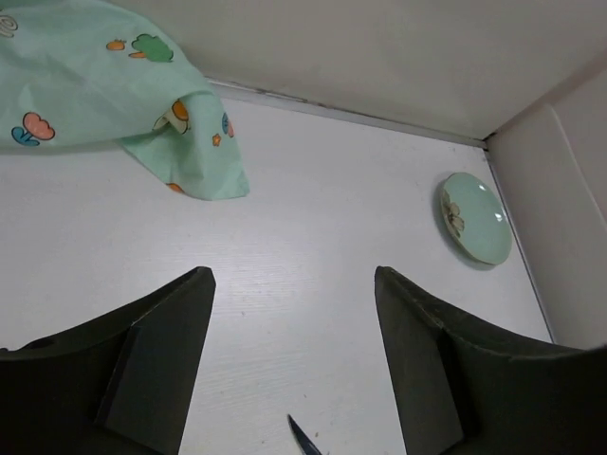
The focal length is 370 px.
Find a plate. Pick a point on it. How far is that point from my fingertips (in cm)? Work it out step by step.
Where the fingertips would meet: at (291, 273), depth ≈ 14.9 cm
Plate: at (475, 217), depth ≈ 76.9 cm
Forward = object depth - fingertip depth = 76.9 - 14.9 = 62.0 cm
Right of the fingertips ≈ 35.9 cm
Down from the fingertips ≈ -4.8 cm
Distance = √(forward² + right² + down²) = √(62.0² + 35.9² + (-4.8)²) = 71.8 cm
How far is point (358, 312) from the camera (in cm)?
54.5
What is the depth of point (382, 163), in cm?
69.1
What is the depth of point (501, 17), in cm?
57.2
